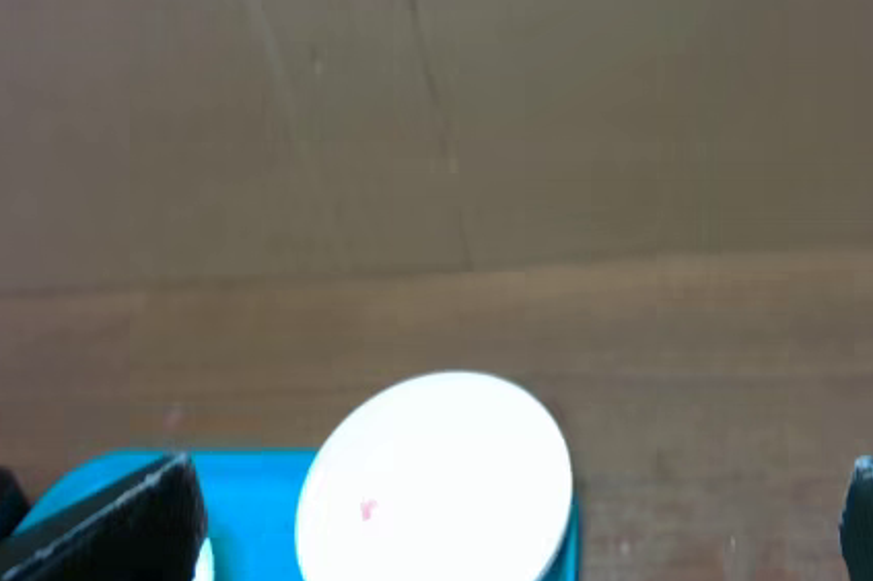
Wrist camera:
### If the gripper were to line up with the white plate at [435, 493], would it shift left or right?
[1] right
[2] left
2

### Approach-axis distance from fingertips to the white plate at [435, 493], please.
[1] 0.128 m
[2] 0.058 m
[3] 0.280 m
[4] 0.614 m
3

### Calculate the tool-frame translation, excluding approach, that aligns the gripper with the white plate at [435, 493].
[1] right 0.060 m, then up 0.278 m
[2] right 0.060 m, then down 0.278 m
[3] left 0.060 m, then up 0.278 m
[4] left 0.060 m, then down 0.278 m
4

